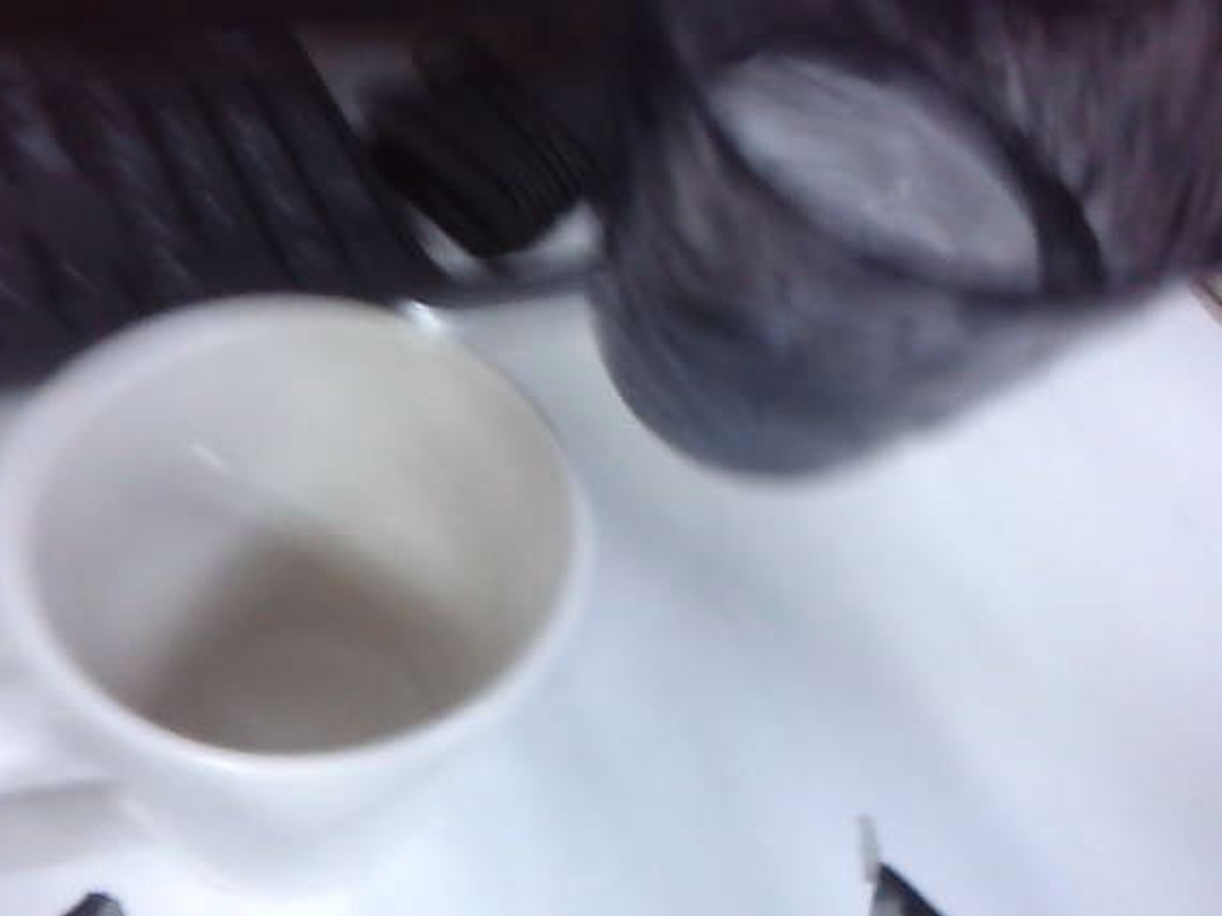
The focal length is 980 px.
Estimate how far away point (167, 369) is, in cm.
15.8
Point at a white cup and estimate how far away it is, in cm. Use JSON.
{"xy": [287, 529], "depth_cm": 21.0}
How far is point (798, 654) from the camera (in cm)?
30.0
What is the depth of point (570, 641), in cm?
28.3
